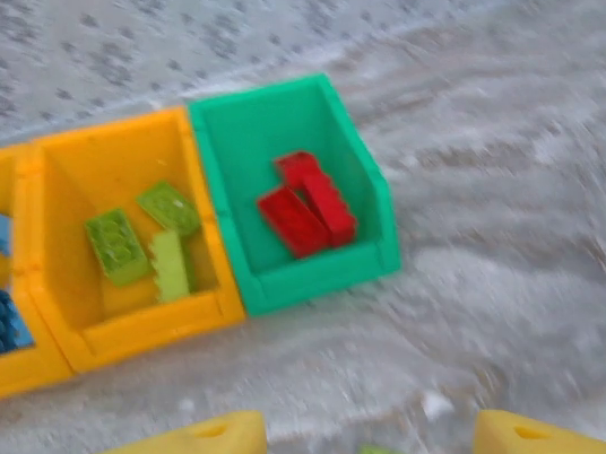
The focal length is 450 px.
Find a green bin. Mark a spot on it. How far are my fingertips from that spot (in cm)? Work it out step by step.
Where the fingertips would meet: pixel (369, 435), depth ≈ 9.3 cm
Green bin: pixel (318, 285), depth ≈ 32.9 cm
Forward = object depth - fingertip depth = 32.9 - 9.3 = 23.6 cm
Right of the fingertips ≈ -3.4 cm
Down from the fingertips ≈ -2.3 cm
Straight-line distance = sqrt(forward^2 + right^2 + down^2) = sqrt(23.6^2 + (-3.4)^2 + (-2.3)^2) = 24.0 cm
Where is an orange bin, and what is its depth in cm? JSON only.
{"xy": [75, 177], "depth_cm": 36.7}
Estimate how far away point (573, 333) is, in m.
0.349
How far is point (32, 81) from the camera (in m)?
0.437
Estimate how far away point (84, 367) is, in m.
0.299
